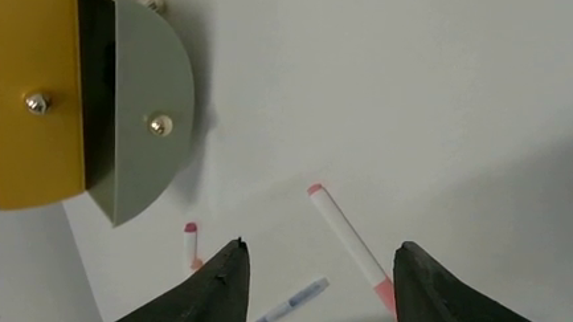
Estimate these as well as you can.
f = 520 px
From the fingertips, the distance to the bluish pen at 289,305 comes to three hundred forty-five millimetres.
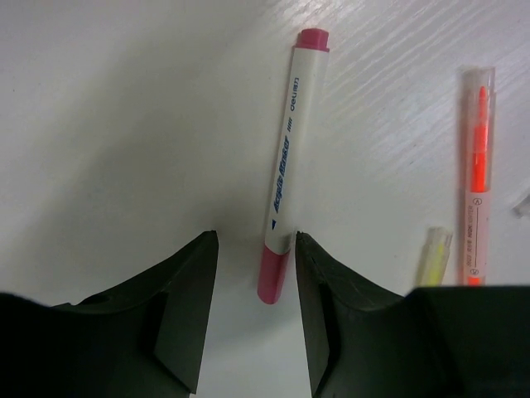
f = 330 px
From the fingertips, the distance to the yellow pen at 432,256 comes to ninety-four millimetres.
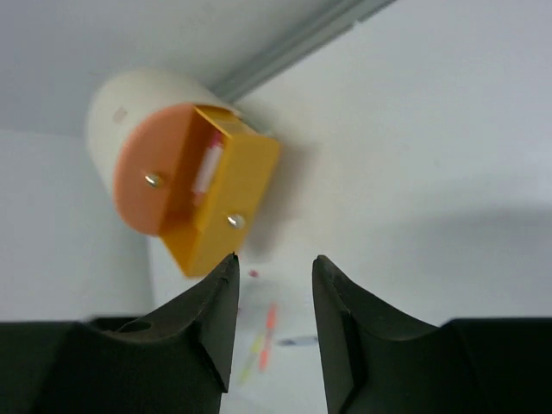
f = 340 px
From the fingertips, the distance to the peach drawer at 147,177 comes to three hundred sixty-four millimetres.
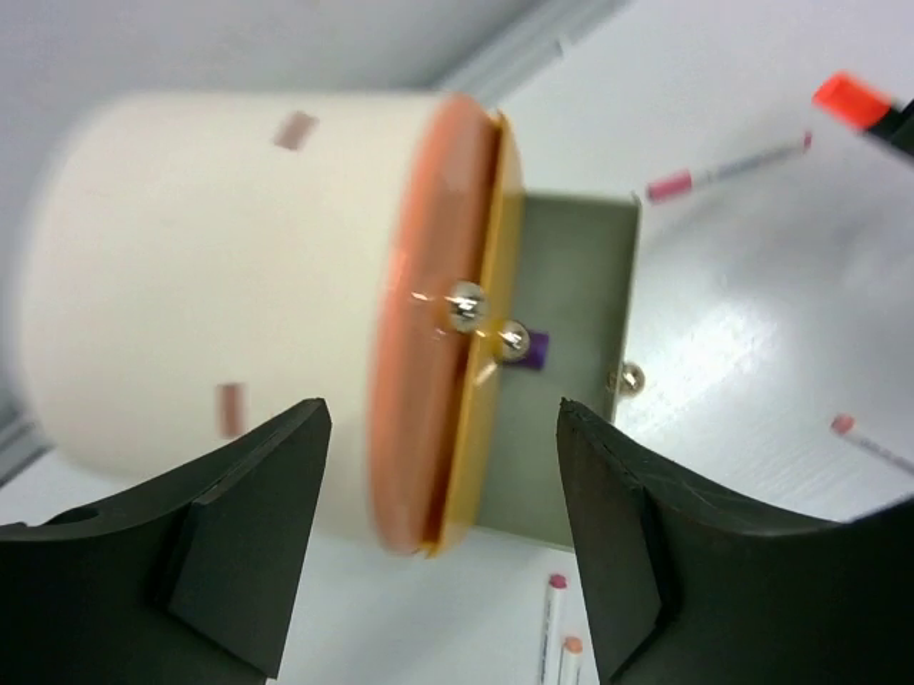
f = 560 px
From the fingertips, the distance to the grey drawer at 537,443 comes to two hundred fifty-two millimetres.
